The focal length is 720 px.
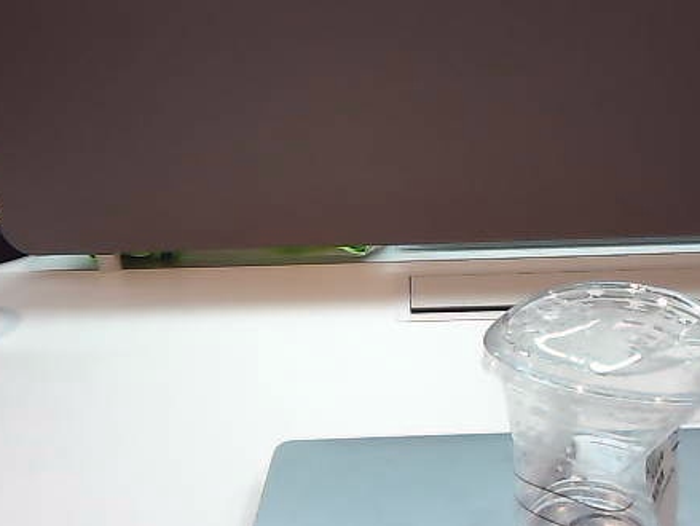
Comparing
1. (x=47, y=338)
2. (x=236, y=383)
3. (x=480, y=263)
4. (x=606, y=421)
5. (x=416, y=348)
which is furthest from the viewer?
(x=480, y=263)

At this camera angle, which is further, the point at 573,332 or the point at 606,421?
the point at 573,332

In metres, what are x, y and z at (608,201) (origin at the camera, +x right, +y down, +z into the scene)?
(0.258, -0.062, 0.711)

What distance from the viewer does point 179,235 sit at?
2.503ft

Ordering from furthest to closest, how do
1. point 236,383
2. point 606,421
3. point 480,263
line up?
point 480,263, point 236,383, point 606,421

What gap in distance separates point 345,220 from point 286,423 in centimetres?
30.6

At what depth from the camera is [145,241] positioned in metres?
0.769

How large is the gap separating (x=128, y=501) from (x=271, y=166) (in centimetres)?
39.2

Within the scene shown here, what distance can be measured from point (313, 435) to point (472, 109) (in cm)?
37.1

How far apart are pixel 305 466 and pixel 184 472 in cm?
8.3

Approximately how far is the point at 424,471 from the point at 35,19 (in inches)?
22.02

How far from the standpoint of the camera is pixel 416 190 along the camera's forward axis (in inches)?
28.49

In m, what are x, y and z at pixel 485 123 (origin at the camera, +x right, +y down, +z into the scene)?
(0.130, -0.134, 0.693)

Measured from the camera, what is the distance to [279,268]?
0.755m

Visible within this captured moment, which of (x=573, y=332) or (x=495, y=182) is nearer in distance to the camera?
(x=573, y=332)

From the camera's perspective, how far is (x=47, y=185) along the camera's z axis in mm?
754

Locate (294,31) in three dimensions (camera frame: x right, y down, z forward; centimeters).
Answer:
(-5.1, -21.3, 67.7)

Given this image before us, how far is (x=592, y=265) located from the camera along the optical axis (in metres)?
0.715

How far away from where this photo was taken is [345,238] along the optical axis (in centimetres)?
75.0

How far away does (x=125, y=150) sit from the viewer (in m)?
0.733

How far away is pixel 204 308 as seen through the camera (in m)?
0.669

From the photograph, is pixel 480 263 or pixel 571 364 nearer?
pixel 571 364

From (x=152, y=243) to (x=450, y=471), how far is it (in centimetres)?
48.2
